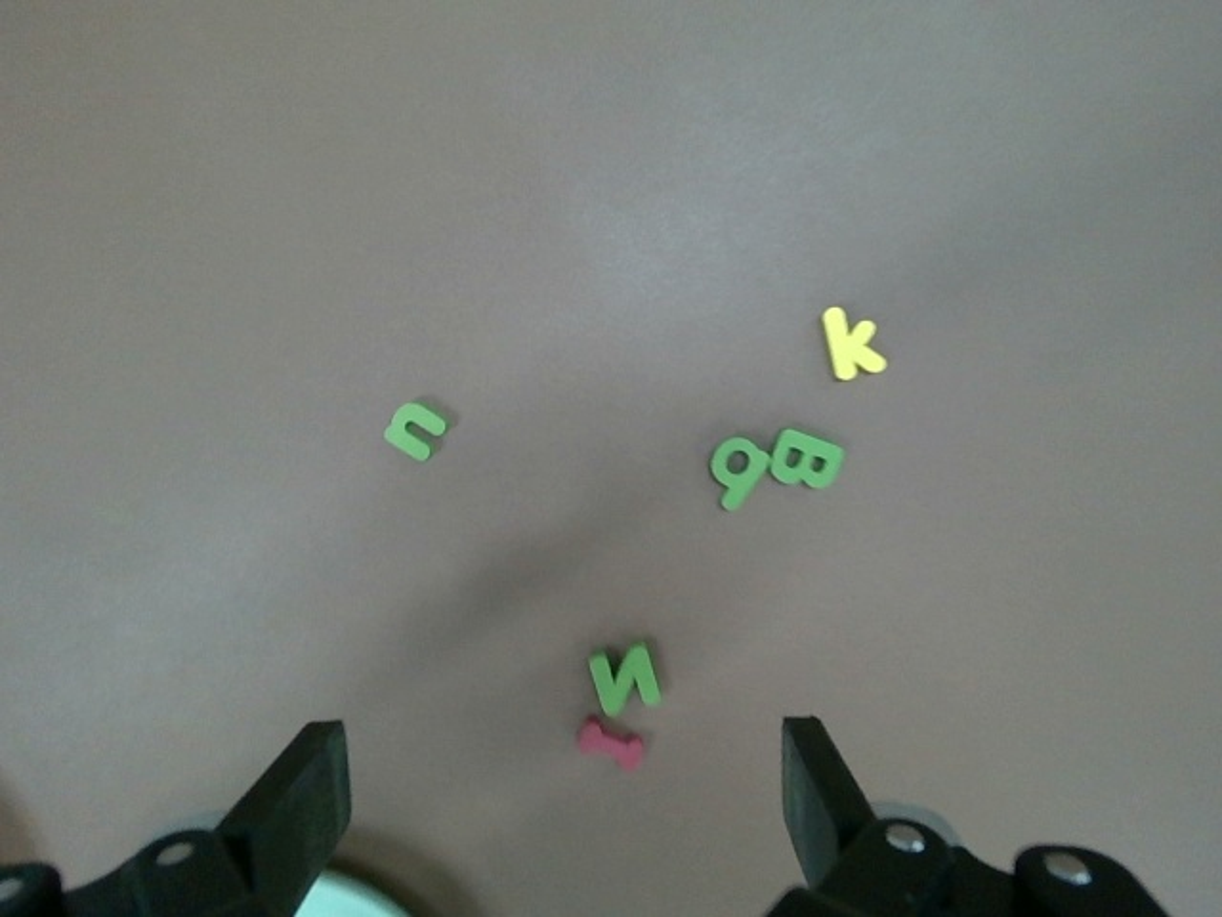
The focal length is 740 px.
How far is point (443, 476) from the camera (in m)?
0.36
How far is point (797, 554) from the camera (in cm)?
35.9
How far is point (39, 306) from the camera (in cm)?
35.3
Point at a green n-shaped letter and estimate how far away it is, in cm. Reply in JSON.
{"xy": [613, 688], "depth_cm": 36.6}
